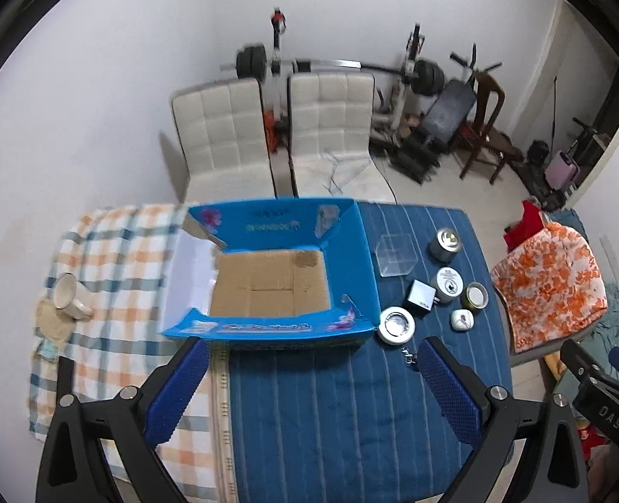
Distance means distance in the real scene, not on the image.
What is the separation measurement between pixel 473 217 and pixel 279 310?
1.735 meters

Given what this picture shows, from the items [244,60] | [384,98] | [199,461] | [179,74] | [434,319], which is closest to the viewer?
[199,461]

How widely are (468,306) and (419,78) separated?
1748mm

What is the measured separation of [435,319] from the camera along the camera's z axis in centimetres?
46.3

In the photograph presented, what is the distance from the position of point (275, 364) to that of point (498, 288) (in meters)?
0.901

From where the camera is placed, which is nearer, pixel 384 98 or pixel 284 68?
pixel 284 68

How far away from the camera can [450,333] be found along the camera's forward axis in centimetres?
44.7

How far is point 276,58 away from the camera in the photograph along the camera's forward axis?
1.437 meters

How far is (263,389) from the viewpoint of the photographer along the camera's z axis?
0.386m

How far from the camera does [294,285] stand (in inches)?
19.38

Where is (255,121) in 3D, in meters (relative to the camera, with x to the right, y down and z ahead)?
(-0.233, -0.567, 0.993)

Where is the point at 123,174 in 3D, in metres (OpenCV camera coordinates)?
(-0.726, -0.310, 0.773)

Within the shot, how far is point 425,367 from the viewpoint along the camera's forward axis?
3.97 inches

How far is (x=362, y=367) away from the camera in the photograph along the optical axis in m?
0.413

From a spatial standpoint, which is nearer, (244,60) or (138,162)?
(138,162)

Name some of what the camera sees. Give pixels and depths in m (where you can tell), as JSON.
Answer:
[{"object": "open blue cardboard box", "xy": [268, 271], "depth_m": 0.506}, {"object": "mug", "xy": [69, 296]}]

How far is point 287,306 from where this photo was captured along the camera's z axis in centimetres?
46.8

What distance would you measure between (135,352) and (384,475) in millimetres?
524
